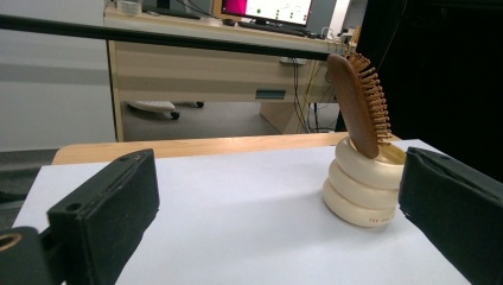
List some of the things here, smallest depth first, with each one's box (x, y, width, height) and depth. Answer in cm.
1. wooden hairbrush: [327, 52, 64, 107]; 26.5 cm
2. white office chair base: [323, 137, 83, 90]; 32.2 cm
3. beige desk: [104, 5, 239, 136]; 131.4 cm
4. computer monitor: [357, 0, 146, 182]; 135.3 cm
5. black keyboard: [237, 21, 68, 16]; 160.0 cm
6. white office chair base: [127, 101, 52, 19]; 187.4 cm

